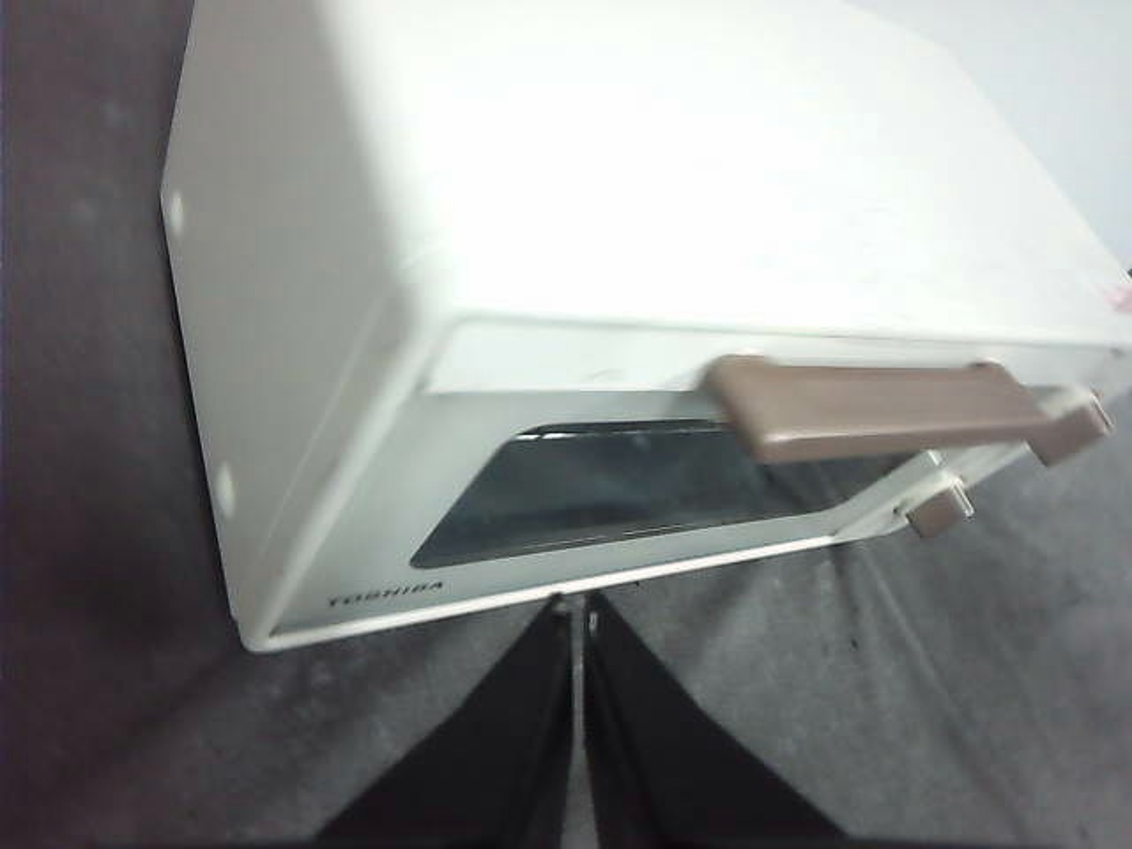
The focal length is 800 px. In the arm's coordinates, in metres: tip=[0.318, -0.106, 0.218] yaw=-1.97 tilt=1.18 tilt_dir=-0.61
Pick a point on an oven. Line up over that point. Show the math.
Oven: at (584, 299)
Spot straight below the gripper: below the image
Error right in the image ≈ -0.007 m
Error up in the image ≈ 0.055 m
Image right, in the arm's axes = (cos(yaw), sin(yaw)) = (cos(-1.97), sin(-1.97)) = (-0.389, -0.921)
Image up, in the arm's axes = (-sin(yaw), cos(yaw)) = (0.921, -0.389)
Move = error right * image right + error up * image up = -0.007 * (-0.389, -0.921) + 0.055 * (0.921, -0.389) = (0.053, -0.015) m
New position = tip + move = (0.318, -0.106) + (0.053, -0.015) = (0.371, -0.121) m
Length of the move = sqrt(0.053^2 + (-0.015)^2) = 0.055 m
Already lined up (within 0.02 m)? 0.055 >= 0.02, so no
